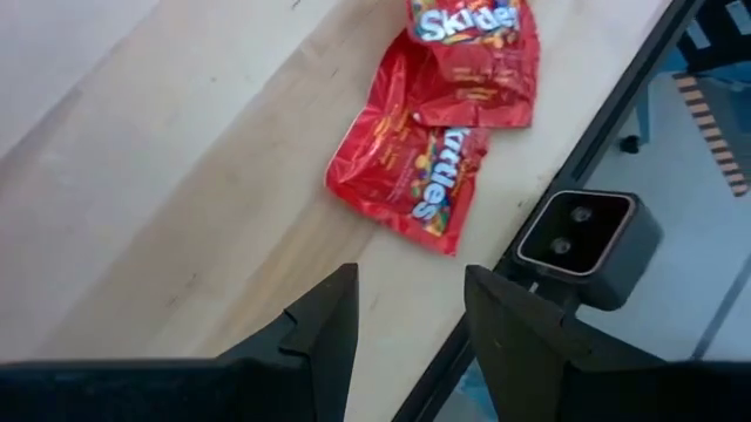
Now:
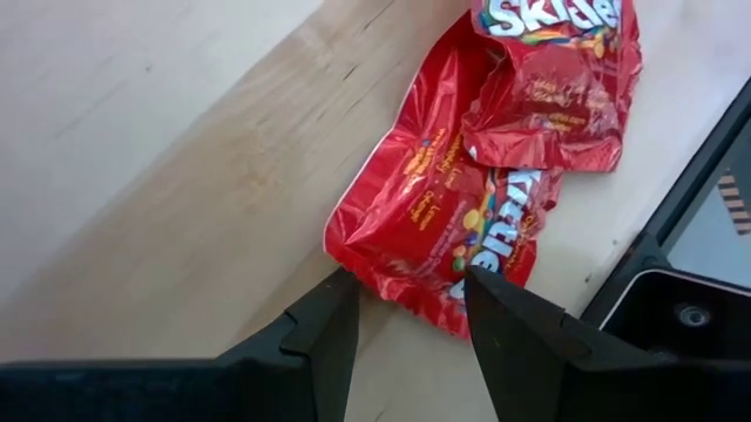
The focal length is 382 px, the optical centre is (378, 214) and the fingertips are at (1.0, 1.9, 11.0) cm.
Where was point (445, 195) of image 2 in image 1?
[401, 146]
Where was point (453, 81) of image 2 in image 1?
[402, 72]
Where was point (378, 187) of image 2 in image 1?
[358, 145]
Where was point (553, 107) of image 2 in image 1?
[471, 84]
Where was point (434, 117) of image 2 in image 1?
[391, 97]
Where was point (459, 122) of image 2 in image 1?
[407, 99]
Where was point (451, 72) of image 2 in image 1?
[400, 66]
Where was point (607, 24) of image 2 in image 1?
[503, 25]
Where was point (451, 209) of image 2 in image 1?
[406, 155]
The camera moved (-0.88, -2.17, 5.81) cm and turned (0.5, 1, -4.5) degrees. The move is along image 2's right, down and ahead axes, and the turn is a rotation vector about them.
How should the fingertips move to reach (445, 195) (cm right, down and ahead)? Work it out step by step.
Same point in image 1: (401, 146)
Lens distortion: small
With the camera's turn undone = (401, 146) rotated by (-0.5, -1, 4.5) degrees = (399, 151)
Parallax in x = 399 - 445 = -46 px
Pixels from centre = 399 - 378 = 21 px
Depth = (focal length × move right - pixels from centre × move ahead) / parallax = (382 × (-0.88) - 21 × 5.81) / (-46) = (-336.16 - 122.01) / (-46) = -458.17 / (-46) = 10.0 cm
Right of the camera = (x - centre x) × depth / focal length = (445 - 378) × 10.0 / 382 = 1.8 cm
Down from the camera = (y - centre y) × depth / focal length = (195 - 214) × 10.0 / 382 = -0.5 cm
Offset = (right, down, depth) - fingertips = (1.8, -0.5, 10.0) - (1.0, 1.9, 11.0) = (0.8, -2.4, -1.0) cm
Would the fingertips close on that exact spot? no
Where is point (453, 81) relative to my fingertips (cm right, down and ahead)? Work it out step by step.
Same point in image 1: (402, 72)
Lens distortion: small
With the camera's turn undone = (402, 72) rotated by (-0.5, -1, 4.5) degrees = (406, 78)
Parallax in x = 406 - 453 = -47 px
Pixels from centre = 406 - 378 = 28 px
Depth = (focal length × move right - pixels from centre × move ahead) / parallax = (382 × (-0.88) - 28 × 5.81) / (-47) = (-336.16 - 162.68) / (-47) = -498.84 / (-47) = 10.6 cm
Right of the camera = (x - centre x) × depth / focal length = (453 - 378) × 10.6 / 382 = 2.1 cm
Down from the camera = (y - centre y) × depth / focal length = (81 - 214) × 10.6 / 382 = -3.7 cm
Offset = (right, down, depth) - fingertips = (2.1, -3.7, 10.6) - (1.0, 1.9, 11.0) = (1.1, -5.6, -0.4) cm
Would the fingertips close on that exact spot? no
